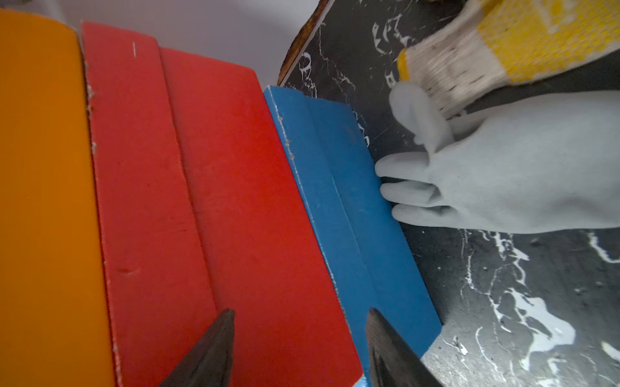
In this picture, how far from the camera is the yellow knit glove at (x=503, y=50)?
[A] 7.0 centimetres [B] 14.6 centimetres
B

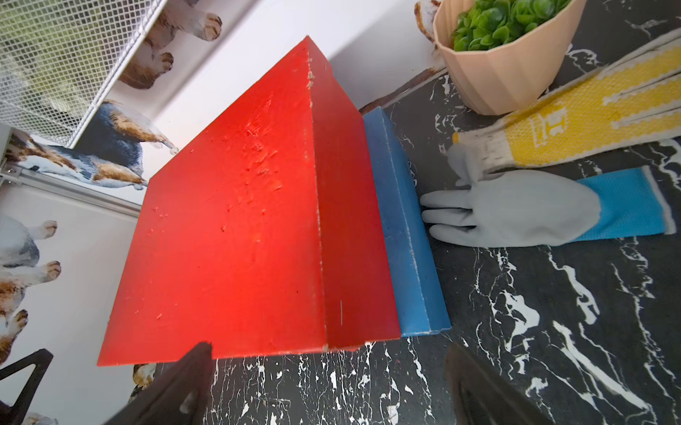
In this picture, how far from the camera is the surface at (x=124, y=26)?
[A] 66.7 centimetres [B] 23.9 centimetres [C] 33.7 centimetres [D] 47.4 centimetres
B

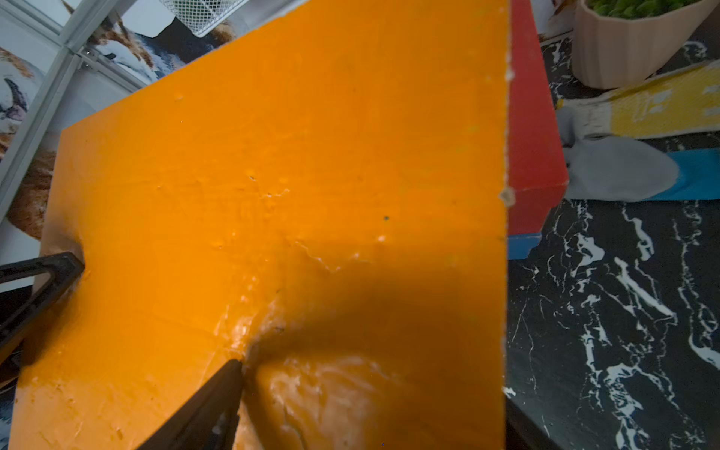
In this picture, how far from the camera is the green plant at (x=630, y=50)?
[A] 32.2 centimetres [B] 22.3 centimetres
A

